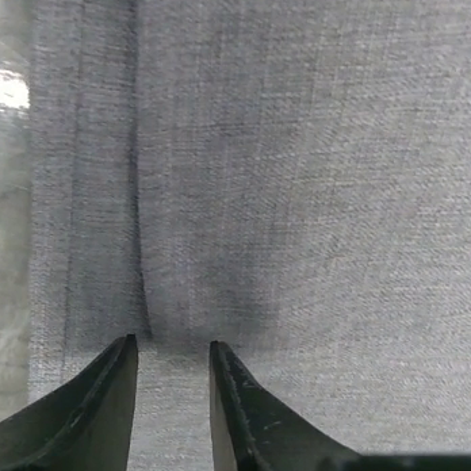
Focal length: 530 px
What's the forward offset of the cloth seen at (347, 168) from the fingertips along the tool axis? Roughly 2.4 cm.
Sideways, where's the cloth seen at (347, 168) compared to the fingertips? 4.3 cm to the right or so.
